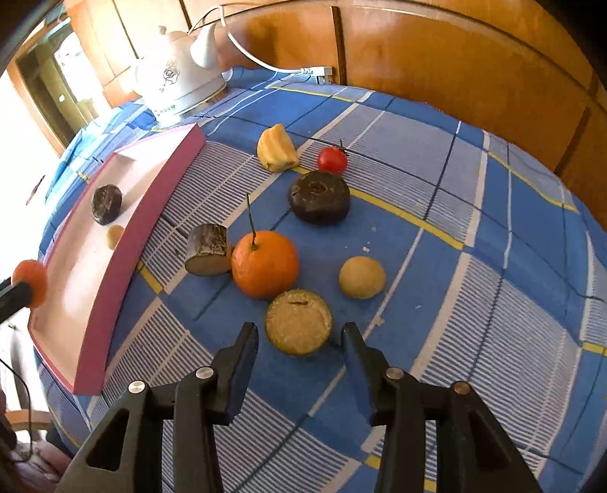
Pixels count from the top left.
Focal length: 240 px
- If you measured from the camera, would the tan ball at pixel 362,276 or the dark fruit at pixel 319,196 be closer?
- The nearer one is the tan ball.
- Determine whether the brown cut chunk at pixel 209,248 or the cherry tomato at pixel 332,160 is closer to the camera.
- That's the brown cut chunk.
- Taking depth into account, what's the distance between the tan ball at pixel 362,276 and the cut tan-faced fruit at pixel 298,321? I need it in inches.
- About 1.7 inches, straight-line.
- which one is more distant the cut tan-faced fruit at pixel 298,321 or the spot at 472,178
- Farther: the spot at 472,178
